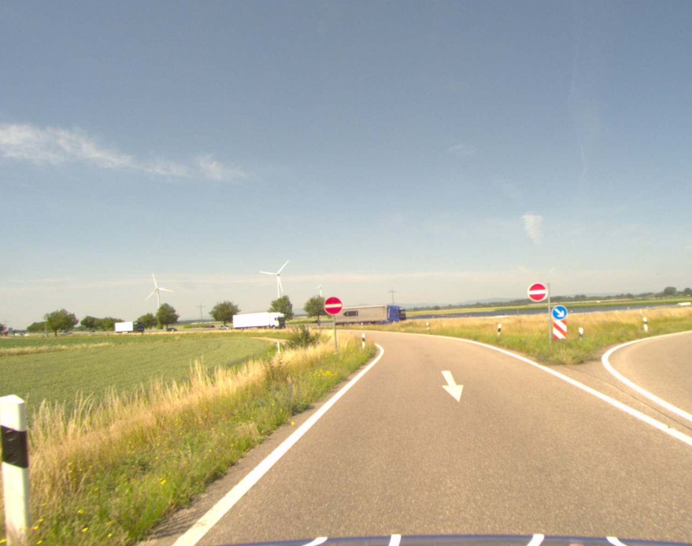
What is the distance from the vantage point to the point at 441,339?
106ft

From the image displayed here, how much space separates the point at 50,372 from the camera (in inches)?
1223

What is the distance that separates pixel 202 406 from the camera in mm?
7423

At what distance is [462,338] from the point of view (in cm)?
3052

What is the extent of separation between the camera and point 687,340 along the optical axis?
20308 millimetres

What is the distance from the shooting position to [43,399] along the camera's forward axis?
66.1 ft

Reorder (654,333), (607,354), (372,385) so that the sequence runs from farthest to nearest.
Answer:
1. (654,333)
2. (607,354)
3. (372,385)

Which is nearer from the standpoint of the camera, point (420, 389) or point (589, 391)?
point (589, 391)

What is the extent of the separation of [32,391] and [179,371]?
6.98 meters

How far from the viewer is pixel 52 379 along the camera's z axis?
2754 centimetres

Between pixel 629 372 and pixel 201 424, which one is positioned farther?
pixel 629 372

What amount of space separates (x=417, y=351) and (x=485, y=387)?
13411 mm

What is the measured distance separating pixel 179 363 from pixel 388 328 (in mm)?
30760

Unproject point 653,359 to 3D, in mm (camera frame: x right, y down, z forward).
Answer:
(11026, 3010, 13546)

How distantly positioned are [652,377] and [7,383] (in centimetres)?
3259

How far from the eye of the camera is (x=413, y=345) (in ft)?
94.4

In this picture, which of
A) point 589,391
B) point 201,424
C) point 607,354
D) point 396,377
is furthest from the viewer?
point 607,354

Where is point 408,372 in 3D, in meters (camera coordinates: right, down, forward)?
(2.16, 3.30, 13.65)

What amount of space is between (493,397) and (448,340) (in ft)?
71.5

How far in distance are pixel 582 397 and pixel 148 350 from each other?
48488 millimetres

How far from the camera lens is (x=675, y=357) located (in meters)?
14.0

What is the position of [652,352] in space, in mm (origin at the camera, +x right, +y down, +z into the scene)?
(12707, 3183, 15706)
